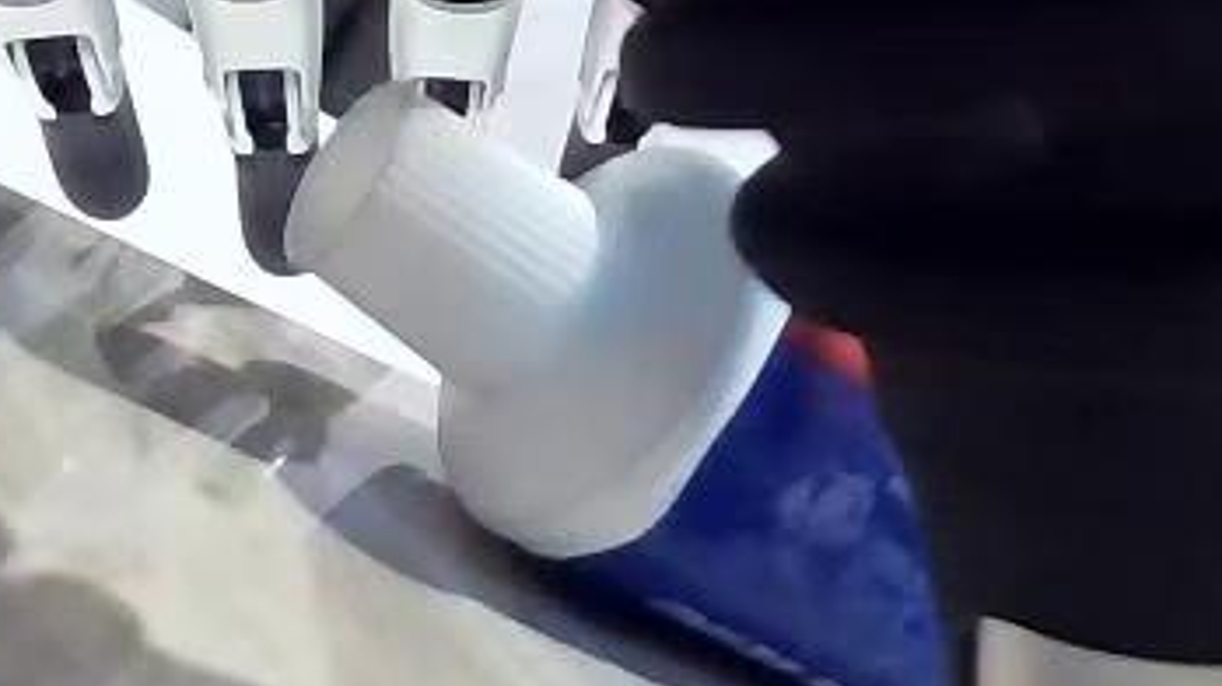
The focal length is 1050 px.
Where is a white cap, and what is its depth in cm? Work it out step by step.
Location: (428, 222)
Opposite edges: (316, 162), (566, 318)
Size in pixels = sqrt((566 - 316)**2 + (318 - 162)**2) = 295 px
Real size ~ 3.2 cm
Depth = focal length * real size / size in pixels = 1050 * 3.2 / 295 = 11.4 cm
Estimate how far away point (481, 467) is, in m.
0.11
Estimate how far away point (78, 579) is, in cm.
11.7
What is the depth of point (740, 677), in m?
0.11
